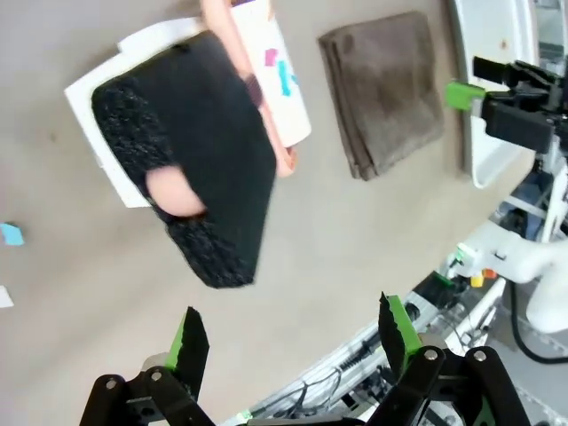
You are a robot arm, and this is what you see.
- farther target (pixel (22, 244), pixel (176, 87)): pixel (22, 244)
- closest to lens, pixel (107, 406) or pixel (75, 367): pixel (107, 406)
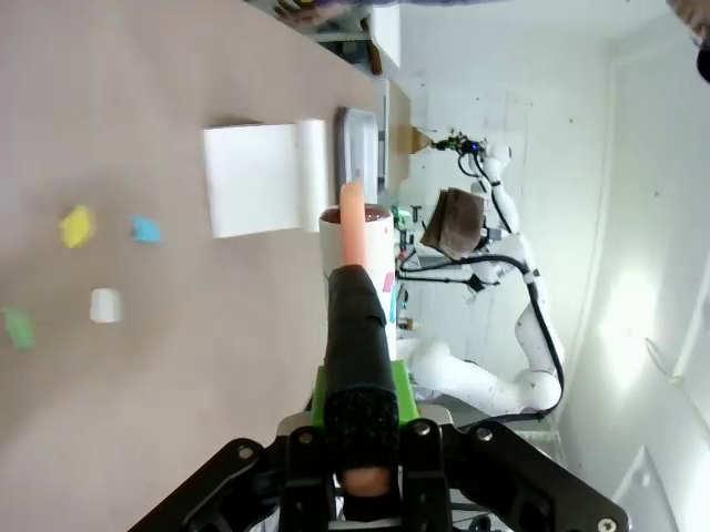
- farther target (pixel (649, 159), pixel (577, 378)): pixel (577, 378)
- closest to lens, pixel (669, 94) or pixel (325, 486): pixel (325, 486)
